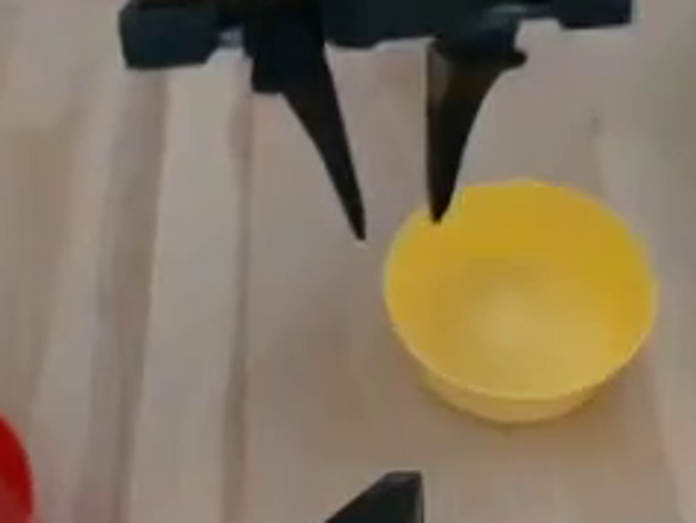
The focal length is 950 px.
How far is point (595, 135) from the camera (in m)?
0.531
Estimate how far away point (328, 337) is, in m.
0.447
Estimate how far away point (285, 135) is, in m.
0.518
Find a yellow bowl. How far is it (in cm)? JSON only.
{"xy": [519, 281], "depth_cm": 45.7}
